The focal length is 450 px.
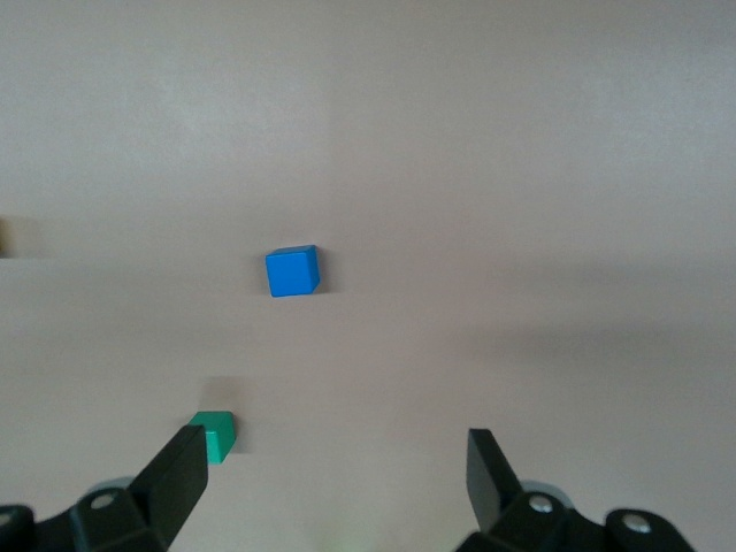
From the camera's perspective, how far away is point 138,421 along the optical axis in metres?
0.622

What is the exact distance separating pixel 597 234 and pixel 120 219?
582 mm

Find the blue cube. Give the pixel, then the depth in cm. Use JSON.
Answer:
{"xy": [292, 270], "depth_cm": 50.2}

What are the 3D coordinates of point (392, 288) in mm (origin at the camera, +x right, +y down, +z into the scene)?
(27, 13, 551)

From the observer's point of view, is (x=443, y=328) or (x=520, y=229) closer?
(x=520, y=229)

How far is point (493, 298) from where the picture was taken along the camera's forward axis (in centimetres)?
54.5

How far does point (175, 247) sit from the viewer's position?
1.837 ft

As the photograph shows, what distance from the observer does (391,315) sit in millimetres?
560

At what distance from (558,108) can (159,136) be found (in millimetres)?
463

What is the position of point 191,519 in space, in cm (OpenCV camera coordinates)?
(-26.6, 35.9, 65.5)

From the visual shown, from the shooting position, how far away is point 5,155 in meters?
0.548

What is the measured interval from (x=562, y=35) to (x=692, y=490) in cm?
59.5

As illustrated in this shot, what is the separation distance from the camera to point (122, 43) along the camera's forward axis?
50.8 cm

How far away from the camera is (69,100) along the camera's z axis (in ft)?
1.729

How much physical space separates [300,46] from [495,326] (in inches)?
15.71

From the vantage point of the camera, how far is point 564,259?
528 millimetres

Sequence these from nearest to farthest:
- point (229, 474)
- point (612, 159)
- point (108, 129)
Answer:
point (612, 159) → point (108, 129) → point (229, 474)

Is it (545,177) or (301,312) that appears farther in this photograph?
(301,312)
